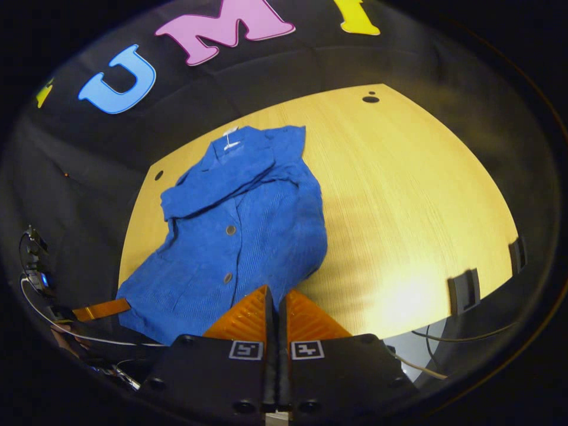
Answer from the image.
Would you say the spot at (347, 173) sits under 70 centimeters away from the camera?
yep

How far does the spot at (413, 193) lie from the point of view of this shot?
29.5 centimeters or so.

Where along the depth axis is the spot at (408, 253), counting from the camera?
The depth is 25.1 centimeters.

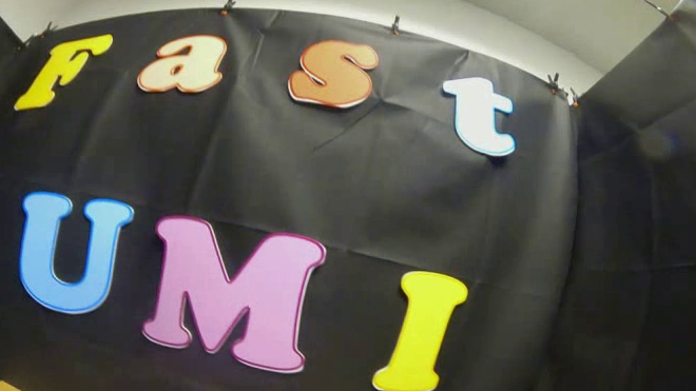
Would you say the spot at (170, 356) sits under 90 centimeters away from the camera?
yep

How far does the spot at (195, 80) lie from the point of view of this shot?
79.9 centimeters or so.

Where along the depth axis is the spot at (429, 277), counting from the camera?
The depth is 71.3 centimeters.

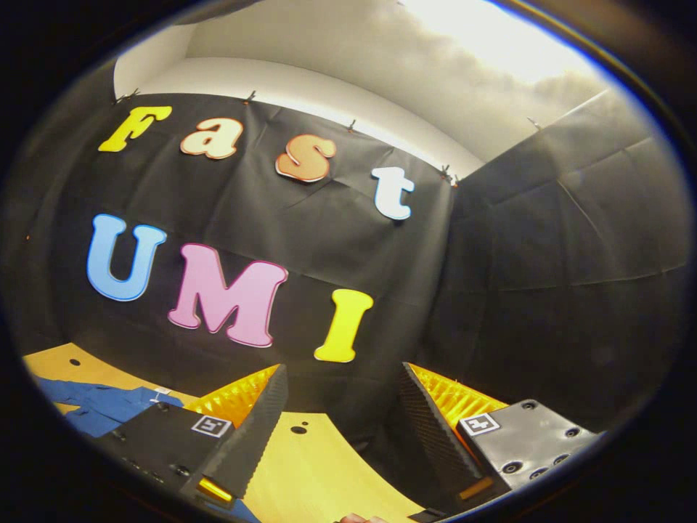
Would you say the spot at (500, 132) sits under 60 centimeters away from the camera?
nope

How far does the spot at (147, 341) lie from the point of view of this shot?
51.1 centimeters or so.

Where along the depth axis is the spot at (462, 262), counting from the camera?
The depth is 91.3 centimeters.

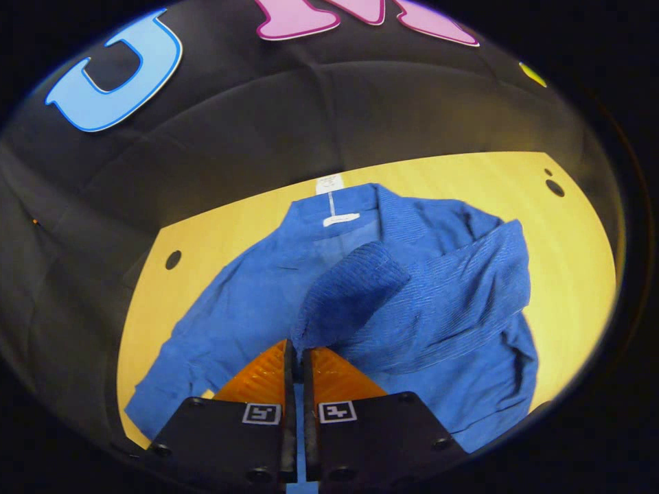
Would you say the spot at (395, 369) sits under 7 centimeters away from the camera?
nope

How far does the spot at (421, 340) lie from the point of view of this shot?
18.3 centimeters or so.

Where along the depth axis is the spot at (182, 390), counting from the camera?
The depth is 20.7 centimeters.

